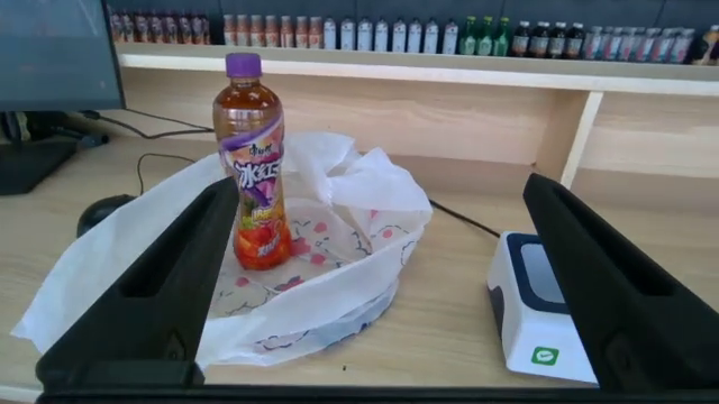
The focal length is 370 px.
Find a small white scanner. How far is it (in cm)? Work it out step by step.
Position in the image: (539, 309)
Endpoints: (499, 240), (552, 376)
Apparent span = √((552 - 499)² + (376 - 240)²) = 146 px
True span ≈ 12.2 cm
Distance from the camera = focal length · true span / apparent span = 370 · 12.2 / 146 = 30.9 cm
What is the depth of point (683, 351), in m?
0.065
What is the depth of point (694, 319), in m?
0.071
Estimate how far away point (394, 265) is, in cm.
36.7
